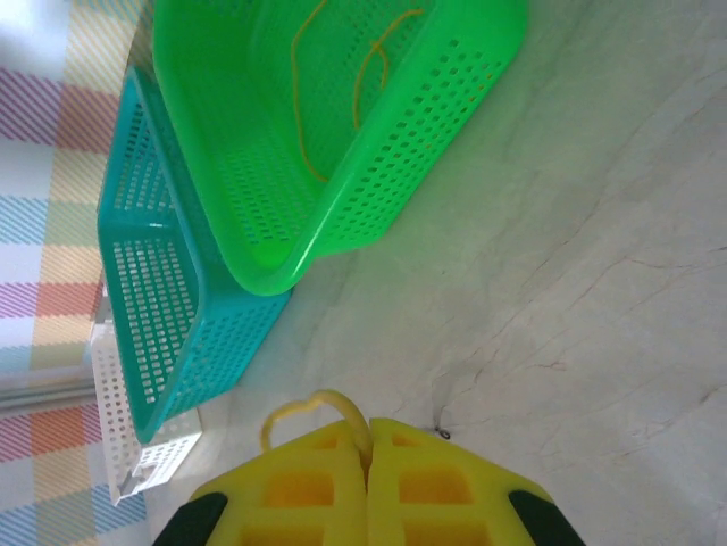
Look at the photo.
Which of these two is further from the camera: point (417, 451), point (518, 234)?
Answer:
point (518, 234)
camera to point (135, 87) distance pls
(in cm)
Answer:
47 cm
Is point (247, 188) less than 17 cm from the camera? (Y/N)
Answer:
N
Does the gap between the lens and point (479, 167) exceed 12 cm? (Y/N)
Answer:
Y
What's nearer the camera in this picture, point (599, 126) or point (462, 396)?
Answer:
point (599, 126)
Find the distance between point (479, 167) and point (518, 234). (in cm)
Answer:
5 cm
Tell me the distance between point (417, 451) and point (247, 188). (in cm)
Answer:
32 cm
